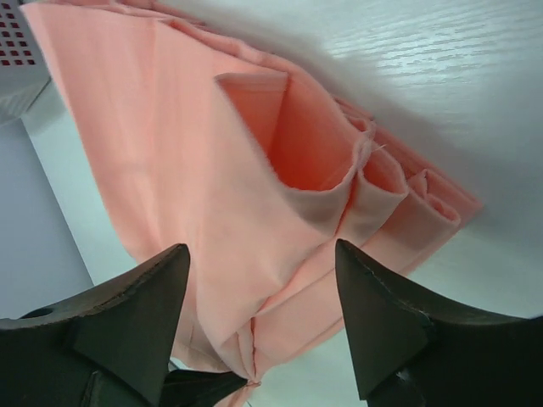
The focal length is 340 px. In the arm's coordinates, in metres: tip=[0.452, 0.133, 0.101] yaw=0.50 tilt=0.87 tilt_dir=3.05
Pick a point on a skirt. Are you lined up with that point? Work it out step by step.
Skirt: pixel (170, 127)
Where the gripper would land, going straight down: (312, 221)
Offset right in the picture ≈ -0.120 m
Offset up in the picture ≈ 0.033 m
Picture right, in the arm's axes = (cos(yaw), sin(yaw)) = (cos(0.50), sin(0.50)) = (0.878, 0.479)
Picture up, in the arm's axes = (-sin(yaw), cos(yaw)) = (-0.479, 0.878)
Move = offset right * picture right + offset up * picture up = -0.120 * (0.878, 0.479) + 0.033 * (-0.479, 0.878) = (-0.121, -0.029) m
New position = tip + move = (0.452, 0.133) + (-0.121, -0.029) = (0.331, 0.104) m
Distance to move = sqrt((-0.121)^2 + (-0.029)^2) = 0.124 m
Lined up (within 0.02 m)? 0.124 >= 0.02, so no
